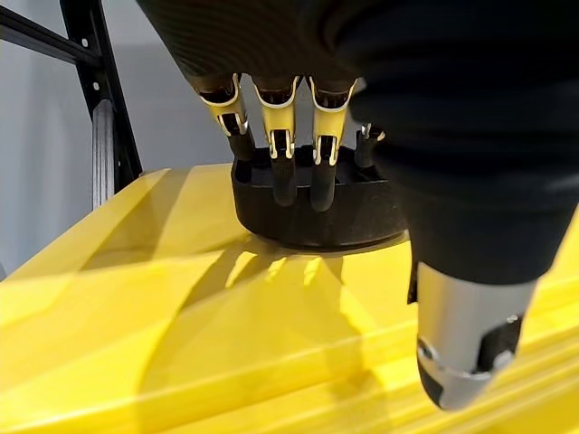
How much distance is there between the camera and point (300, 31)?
0.203ft

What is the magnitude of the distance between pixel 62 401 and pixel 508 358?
0.125 metres

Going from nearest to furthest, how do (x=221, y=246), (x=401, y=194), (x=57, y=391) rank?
(x=401, y=194) → (x=57, y=391) → (x=221, y=246)

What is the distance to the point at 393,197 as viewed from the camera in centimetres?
16.5

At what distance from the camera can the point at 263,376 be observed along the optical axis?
98 millimetres

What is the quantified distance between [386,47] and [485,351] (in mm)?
66

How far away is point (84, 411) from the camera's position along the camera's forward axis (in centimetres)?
8.5

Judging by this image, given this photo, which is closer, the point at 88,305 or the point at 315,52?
the point at 315,52

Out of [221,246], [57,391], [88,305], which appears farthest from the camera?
[221,246]

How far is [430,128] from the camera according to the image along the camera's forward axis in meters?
0.049

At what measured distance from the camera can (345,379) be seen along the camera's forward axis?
0.107 m

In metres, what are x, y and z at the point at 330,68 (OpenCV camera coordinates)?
(0.010, -0.047, 0.082)

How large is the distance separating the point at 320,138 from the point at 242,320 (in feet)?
0.320

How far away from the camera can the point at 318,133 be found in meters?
0.147

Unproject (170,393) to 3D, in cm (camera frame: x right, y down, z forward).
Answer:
(-4.0, 5.1, 9.0)

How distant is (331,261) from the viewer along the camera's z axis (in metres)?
0.165

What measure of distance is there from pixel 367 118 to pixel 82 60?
52.3 centimetres

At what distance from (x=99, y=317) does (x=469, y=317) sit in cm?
14.0

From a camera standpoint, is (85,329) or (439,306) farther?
(85,329)

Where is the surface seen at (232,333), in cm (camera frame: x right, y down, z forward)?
(-2.5, 4.0, 11.3)

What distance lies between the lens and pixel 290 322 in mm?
117

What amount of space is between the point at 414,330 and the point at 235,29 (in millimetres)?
117

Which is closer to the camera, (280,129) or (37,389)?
(37,389)
